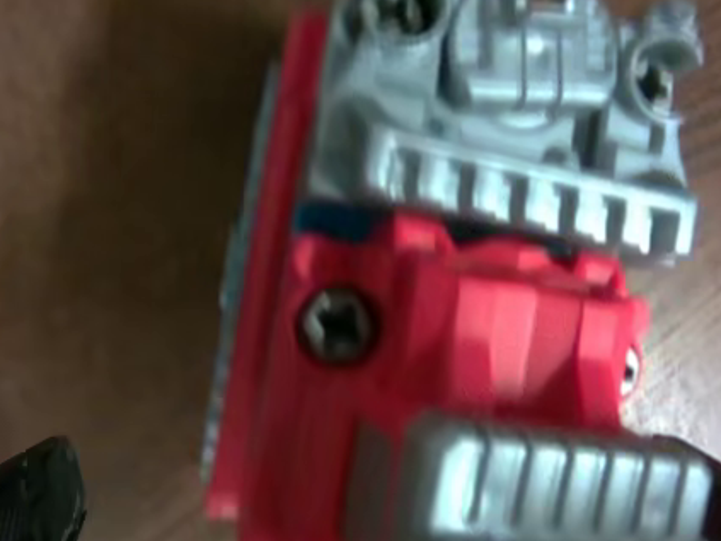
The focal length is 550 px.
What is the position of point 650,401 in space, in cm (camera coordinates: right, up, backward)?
(7.7, -3.5, -14.9)

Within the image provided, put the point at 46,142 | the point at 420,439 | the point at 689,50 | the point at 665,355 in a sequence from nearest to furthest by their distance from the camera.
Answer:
the point at 420,439
the point at 689,50
the point at 46,142
the point at 665,355

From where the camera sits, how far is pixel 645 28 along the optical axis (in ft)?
0.267

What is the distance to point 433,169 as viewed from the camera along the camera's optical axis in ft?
0.221

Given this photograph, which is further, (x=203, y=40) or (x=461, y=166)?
(x=203, y=40)

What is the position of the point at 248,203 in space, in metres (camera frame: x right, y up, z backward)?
(-0.020, 0.012, -0.099)

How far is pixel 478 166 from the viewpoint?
0.069 metres

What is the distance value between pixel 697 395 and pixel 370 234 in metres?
0.125

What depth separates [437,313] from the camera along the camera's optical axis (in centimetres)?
6.4

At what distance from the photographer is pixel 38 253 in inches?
4.62

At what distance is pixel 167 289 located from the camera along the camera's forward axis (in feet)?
0.404

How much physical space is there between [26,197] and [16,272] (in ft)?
0.053

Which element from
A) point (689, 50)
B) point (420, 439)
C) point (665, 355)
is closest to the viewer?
point (420, 439)

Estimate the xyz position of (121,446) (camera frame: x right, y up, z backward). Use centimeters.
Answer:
(-5.3, -3.9, -12.2)

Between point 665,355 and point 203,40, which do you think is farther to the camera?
point 665,355

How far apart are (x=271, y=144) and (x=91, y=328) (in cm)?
6.2

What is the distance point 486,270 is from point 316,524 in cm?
3.7

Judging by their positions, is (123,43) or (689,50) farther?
(123,43)

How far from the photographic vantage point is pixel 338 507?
0.217ft

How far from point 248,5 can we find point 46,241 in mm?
69

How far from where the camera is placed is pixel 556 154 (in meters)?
0.080

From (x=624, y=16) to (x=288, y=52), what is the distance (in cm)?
10.2

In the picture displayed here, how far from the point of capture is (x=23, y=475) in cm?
8.2
